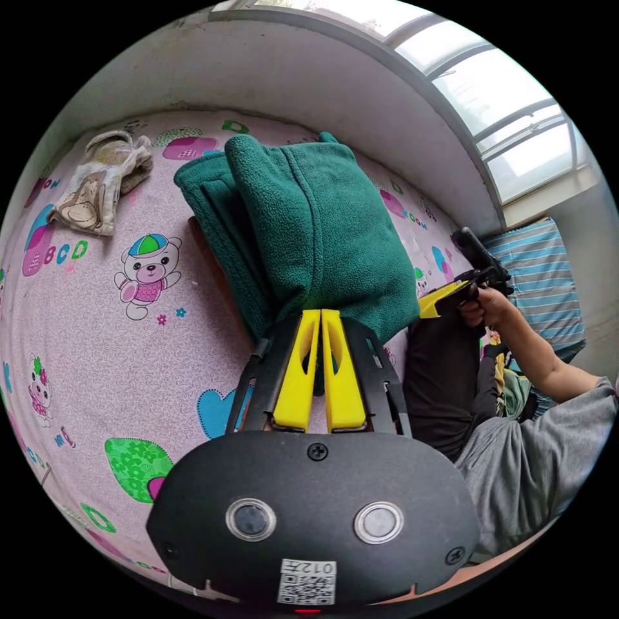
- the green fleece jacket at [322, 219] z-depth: 15.3 cm.
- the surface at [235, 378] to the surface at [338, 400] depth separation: 15.8 cm.
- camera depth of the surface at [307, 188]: 14.9 cm.
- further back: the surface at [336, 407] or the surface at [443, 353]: The surface at [443, 353].
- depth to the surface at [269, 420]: 6.4 cm.
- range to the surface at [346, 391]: 7.3 cm.
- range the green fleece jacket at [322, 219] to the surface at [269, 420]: 15.9 cm.
